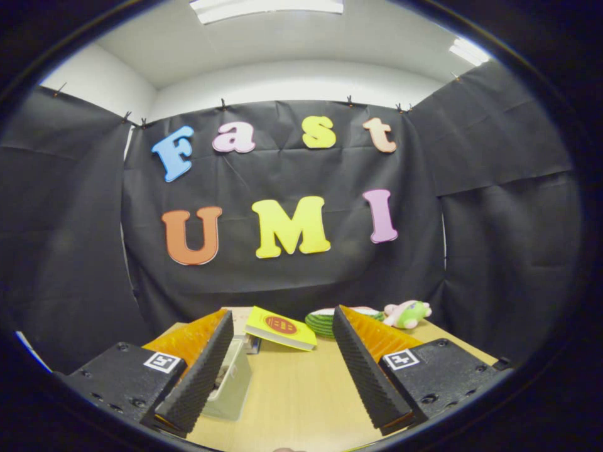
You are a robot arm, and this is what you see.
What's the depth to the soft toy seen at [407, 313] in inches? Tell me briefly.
The depth is 23.5 inches.
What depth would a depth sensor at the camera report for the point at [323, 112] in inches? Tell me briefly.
Close to 41.7 inches.
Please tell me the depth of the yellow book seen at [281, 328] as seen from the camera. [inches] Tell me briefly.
The camera is 24.5 inches from the yellow book seen at [281, 328].
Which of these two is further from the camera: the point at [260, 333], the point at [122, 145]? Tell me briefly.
Probably the point at [122, 145].
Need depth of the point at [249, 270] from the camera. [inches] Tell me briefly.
Estimated at 35.4 inches.
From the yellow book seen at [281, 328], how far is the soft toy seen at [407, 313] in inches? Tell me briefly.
18.3 inches or so.
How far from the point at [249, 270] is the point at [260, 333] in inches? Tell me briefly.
15.5 inches or so.
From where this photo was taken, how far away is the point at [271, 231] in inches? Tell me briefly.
That's 37.3 inches.
